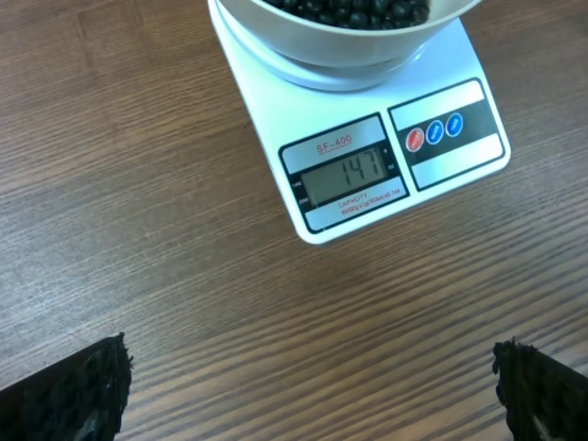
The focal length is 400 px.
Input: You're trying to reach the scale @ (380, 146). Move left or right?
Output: Relative to my fingers, the scale @ (380, 146) is on my right.
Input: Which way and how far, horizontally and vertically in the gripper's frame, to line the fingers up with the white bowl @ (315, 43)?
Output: The alignment correction needed for the white bowl @ (315, 43) in the gripper frame is 0.3 cm left and 6.6 cm up.
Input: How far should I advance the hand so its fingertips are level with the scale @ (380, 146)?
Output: The along-axis distance from the fingertips to the scale @ (380, 146) works out to 16.9 cm.
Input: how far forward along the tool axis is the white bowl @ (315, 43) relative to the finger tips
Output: The approach depth from the fingertips to the white bowl @ (315, 43) is about 12.1 cm.
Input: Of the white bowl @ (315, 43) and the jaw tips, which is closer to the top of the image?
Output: The white bowl @ (315, 43) is nearer the top of the image than the jaw tips.
